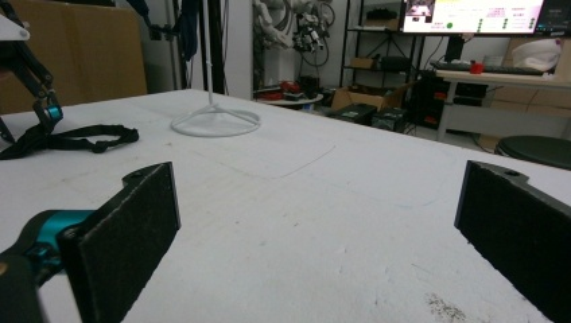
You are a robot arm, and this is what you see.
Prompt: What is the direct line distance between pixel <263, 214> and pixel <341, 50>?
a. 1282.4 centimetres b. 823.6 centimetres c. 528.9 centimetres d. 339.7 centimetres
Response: d. 339.7 centimetres

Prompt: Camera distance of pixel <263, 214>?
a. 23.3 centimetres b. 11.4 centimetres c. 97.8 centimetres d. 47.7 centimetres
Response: a. 23.3 centimetres

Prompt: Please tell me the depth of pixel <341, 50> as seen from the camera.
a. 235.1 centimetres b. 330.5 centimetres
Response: b. 330.5 centimetres

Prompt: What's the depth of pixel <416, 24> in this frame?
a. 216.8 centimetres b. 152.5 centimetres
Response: b. 152.5 centimetres

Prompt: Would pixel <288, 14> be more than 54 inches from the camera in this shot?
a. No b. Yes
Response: b. Yes

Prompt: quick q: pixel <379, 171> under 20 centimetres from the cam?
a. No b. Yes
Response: a. No

